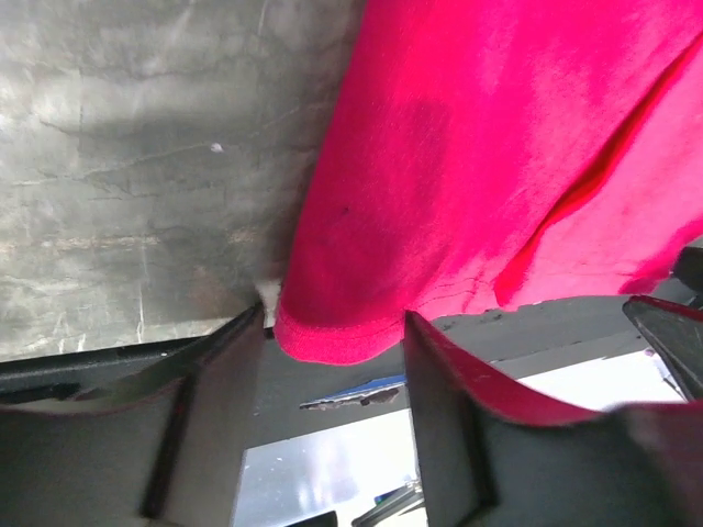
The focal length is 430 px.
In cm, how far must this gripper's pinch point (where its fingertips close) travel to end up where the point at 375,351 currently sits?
2.4

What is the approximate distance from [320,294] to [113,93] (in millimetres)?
76

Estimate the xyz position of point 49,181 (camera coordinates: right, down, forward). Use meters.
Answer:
(-0.062, -0.018, 0.088)

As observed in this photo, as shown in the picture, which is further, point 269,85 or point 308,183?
point 308,183

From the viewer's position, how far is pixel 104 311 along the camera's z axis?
12.6cm

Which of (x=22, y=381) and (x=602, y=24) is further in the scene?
(x=22, y=381)

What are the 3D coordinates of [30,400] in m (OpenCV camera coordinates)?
(-0.107, 0.045, 0.142)

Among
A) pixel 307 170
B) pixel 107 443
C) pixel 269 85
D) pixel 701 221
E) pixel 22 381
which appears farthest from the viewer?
pixel 701 221

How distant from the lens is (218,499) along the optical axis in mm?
99

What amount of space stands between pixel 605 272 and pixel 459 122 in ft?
0.488

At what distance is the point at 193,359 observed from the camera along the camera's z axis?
3.76 inches

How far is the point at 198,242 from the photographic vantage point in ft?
0.379

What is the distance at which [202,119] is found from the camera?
3.47 inches

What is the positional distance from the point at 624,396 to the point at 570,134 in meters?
0.600

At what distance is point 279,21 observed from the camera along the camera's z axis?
0.078 m

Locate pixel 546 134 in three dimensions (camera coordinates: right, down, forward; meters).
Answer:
(0.056, -0.037, 0.121)

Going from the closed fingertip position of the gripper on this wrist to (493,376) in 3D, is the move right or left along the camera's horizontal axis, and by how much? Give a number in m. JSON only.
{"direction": "right", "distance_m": 0.036}

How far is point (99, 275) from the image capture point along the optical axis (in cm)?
11.3

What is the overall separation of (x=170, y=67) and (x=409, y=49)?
46mm

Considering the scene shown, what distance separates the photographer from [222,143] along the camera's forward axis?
0.310 ft

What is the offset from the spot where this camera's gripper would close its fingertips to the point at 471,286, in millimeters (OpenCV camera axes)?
(55, -10, 23)

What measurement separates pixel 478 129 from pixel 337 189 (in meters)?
0.038

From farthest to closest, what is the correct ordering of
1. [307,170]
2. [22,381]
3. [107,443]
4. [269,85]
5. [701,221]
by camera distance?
[701,221]
[22,381]
[307,170]
[269,85]
[107,443]

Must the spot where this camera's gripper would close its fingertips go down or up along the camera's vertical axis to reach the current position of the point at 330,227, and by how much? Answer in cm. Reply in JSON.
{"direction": "up", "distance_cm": 2.8}

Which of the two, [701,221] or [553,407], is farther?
[701,221]

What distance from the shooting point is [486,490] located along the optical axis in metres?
0.061

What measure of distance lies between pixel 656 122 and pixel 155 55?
0.140m
